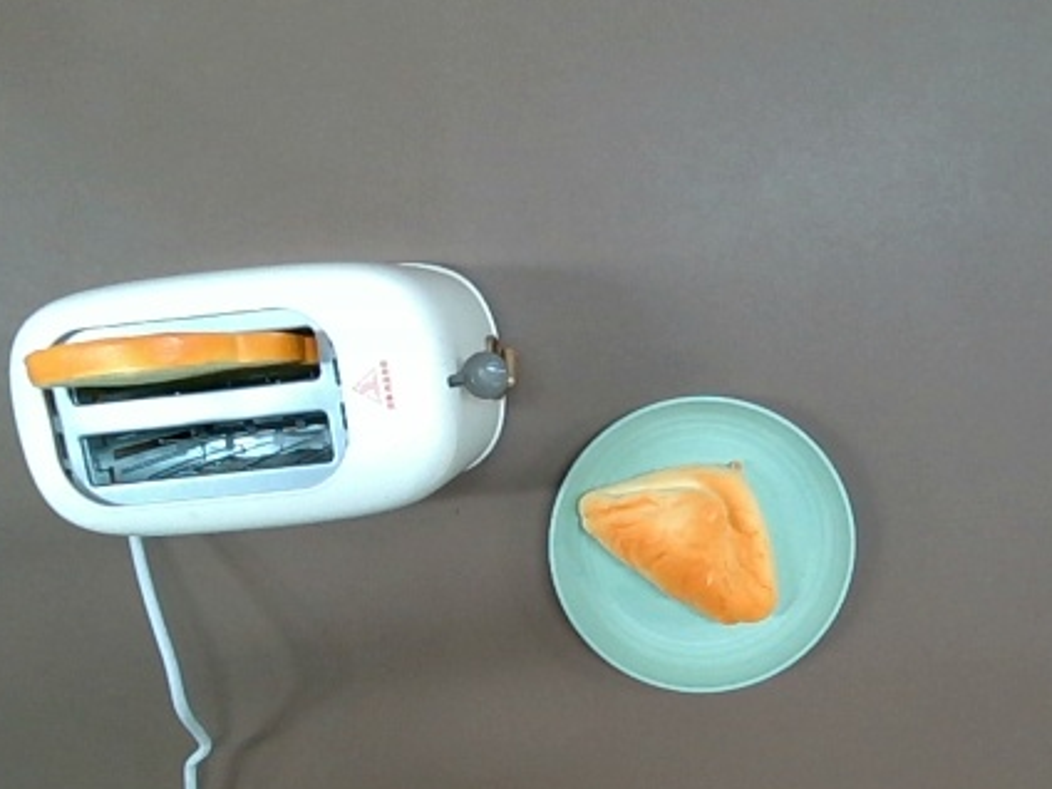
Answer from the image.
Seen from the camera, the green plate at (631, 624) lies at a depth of 650 mm.
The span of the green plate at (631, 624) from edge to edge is 200 mm.
